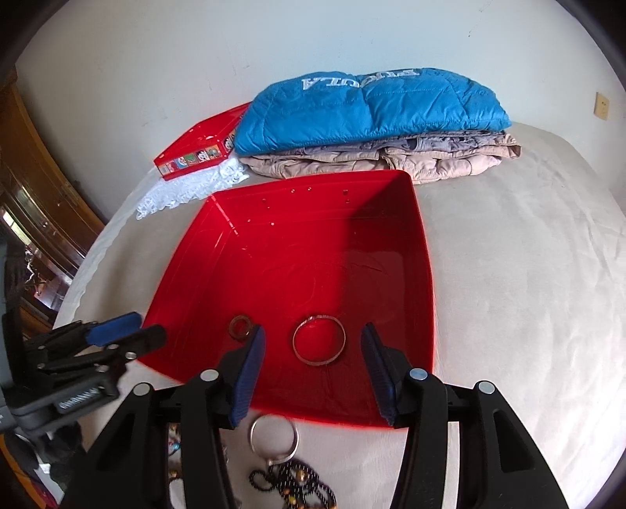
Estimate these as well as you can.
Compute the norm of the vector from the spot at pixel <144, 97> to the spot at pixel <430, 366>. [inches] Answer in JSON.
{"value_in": 39.5}
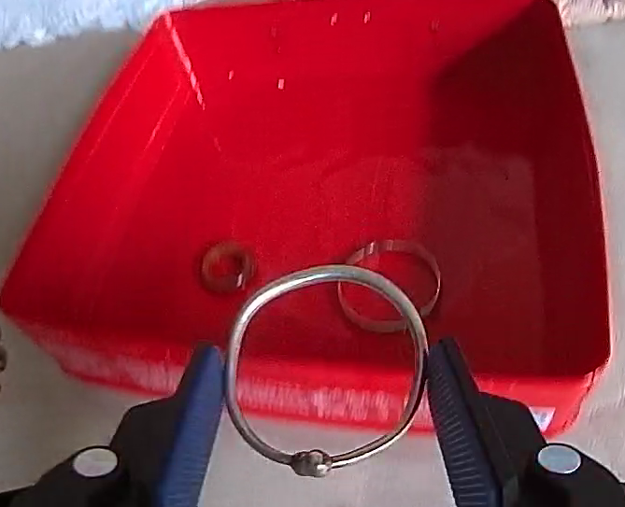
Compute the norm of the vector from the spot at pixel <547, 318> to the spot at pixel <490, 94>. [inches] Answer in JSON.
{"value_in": 6.2}
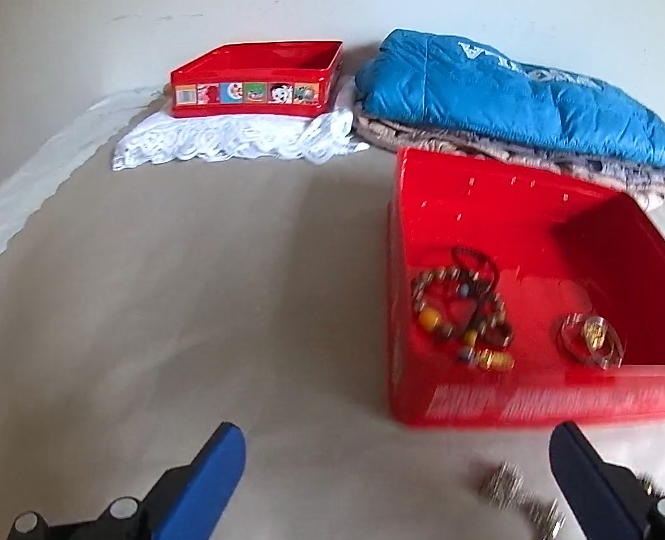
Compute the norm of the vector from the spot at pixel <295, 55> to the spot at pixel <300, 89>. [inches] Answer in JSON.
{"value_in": 9.6}
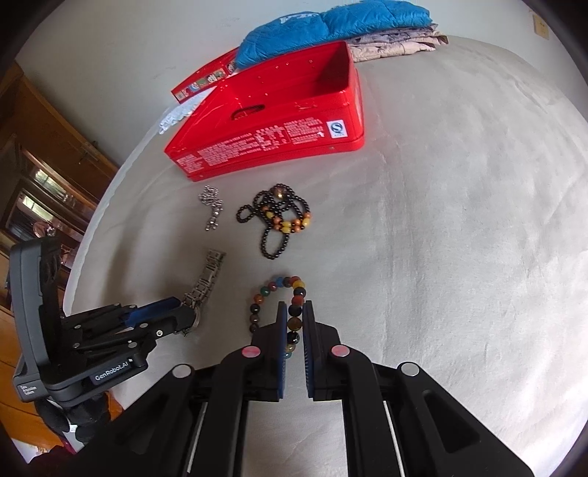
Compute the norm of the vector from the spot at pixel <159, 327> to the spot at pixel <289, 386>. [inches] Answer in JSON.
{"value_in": 4.1}
